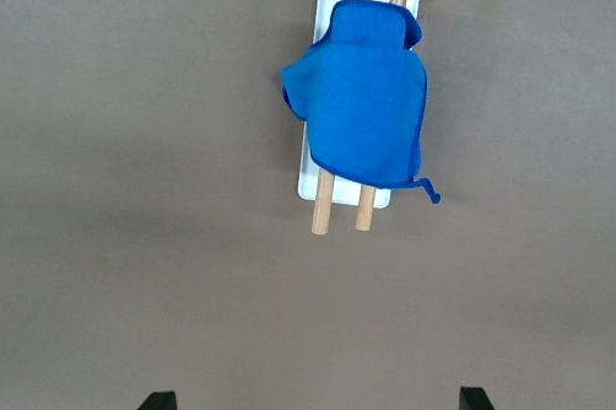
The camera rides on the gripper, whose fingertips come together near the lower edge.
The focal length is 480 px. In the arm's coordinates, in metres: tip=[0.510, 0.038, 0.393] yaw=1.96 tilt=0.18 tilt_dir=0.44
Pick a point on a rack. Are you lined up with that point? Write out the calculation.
Rack: at (323, 184)
Where the gripper would land: (338, 181)
Gap right in the image ~ -0.011 m
Gap up in the image ~ 0.022 m
Image right, in the arm's axes = (cos(yaw), sin(yaw)) = (cos(1.96), sin(1.96)) = (-0.379, 0.925)
Image up, in the arm's axes = (-sin(yaw), cos(yaw)) = (-0.925, -0.379)
Move = gap right * image right + gap up * image up = -0.011 * (-0.379, 0.925) + 0.022 * (-0.925, -0.379) = (-0.016, -0.019) m
Goal = tip + move = (0.510, 0.038) + (-0.016, -0.019) = (0.494, 0.019) m
Length of the move = sqrt((-0.016)**2 + (-0.019)**2) = 0.025 m
Lined up (within 0.02 m)? 0.025 >= 0.02, so no
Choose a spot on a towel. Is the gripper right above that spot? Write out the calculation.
Towel: at (365, 109)
Where the gripper would land: (338, 181)
Gap right in the image ~ 0.027 m
Gap up in the image ~ 0.085 m
Image right, in the arm's axes = (cos(yaw), sin(yaw)) = (cos(1.96), sin(1.96)) = (-0.379, 0.925)
Image up, in the arm's axes = (-sin(yaw), cos(yaw)) = (-0.925, -0.379)
Move = gap right * image right + gap up * image up = 0.027 * (-0.379, 0.925) + 0.085 * (-0.925, -0.379) = (-0.089, -0.007) m
Goal = tip + move = (0.510, 0.038) + (-0.089, -0.007) = (0.421, 0.031) m
Length of the move = sqrt((-0.089)**2 + (-0.007)**2) = 0.089 m
Lined up (within 0.02 m)? 0.089 >= 0.02, so no
